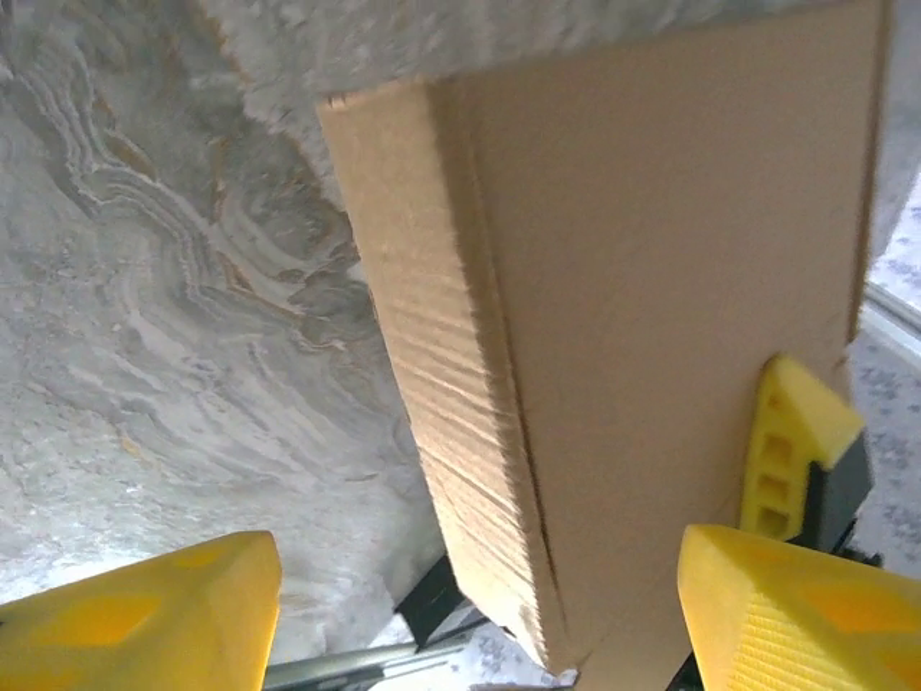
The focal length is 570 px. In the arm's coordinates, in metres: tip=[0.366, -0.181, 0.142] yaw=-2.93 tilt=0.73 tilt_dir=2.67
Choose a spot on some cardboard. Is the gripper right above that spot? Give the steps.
Cardboard: at (596, 233)
Spot straight below the gripper: (215, 180)
Error right in the picture: about 0.057 m
Error up in the picture: about 0.016 m, after correcting for the viewing angle (in raw pixels, the point is below the landing spot)
Picture right, in the arm's axes = (cos(yaw), sin(yaw)) = (cos(-2.93), sin(-2.93)) = (-0.978, -0.210)
Picture up, in the arm's axes = (-sin(yaw), cos(yaw)) = (0.210, -0.978)
Move = error right * picture right + error up * picture up = 0.057 * (-0.978, -0.210) + 0.016 * (0.210, -0.978) = (-0.052, -0.028) m
New position = tip + move = (0.366, -0.181) + (-0.052, -0.028) = (0.314, -0.209) m
Length of the move = sqrt((-0.052)^2 + (-0.028)^2) = 0.059 m
Lined up (within 0.02 m)? 0.059 >= 0.02, so no
